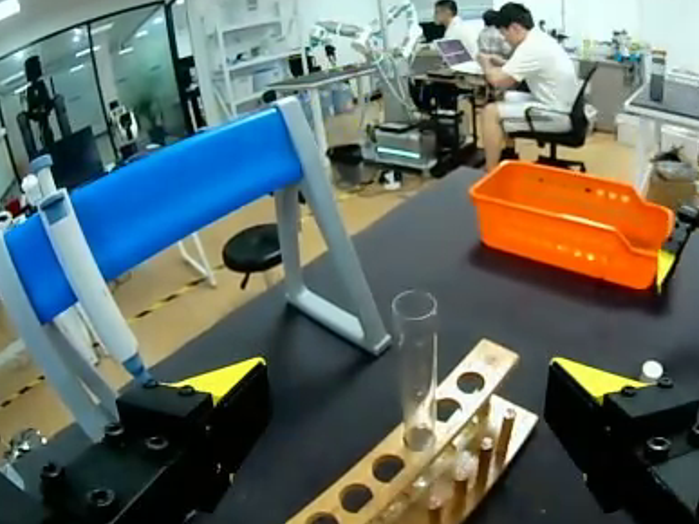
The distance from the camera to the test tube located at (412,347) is 0.177 m.
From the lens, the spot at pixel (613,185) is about 0.474 m away.
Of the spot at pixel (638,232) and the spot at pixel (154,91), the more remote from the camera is the spot at pixel (154,91).
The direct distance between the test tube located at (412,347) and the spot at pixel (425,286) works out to 0.333 m.
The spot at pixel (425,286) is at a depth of 0.503 m.
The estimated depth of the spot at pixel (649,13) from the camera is 2.787 m.
